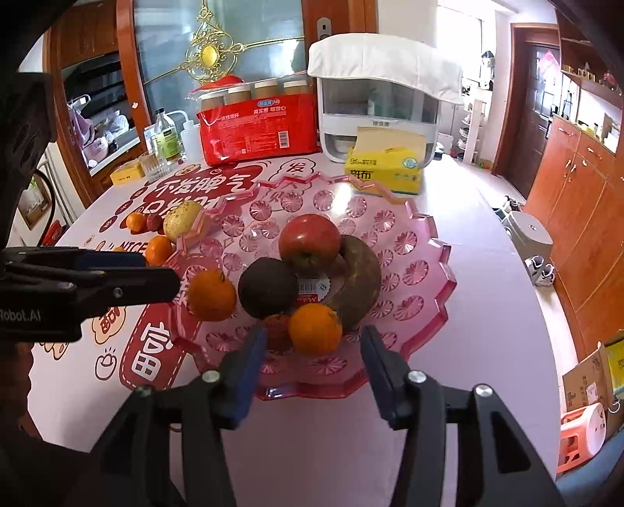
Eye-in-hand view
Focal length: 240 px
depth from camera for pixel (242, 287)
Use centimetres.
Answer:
21.0 cm from the camera.
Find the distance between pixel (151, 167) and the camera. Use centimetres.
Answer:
That's 54.0 cm.
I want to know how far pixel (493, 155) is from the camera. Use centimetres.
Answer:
209.5 cm, roughly.
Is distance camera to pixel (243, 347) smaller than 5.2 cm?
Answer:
No
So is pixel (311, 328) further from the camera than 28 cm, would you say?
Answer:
No
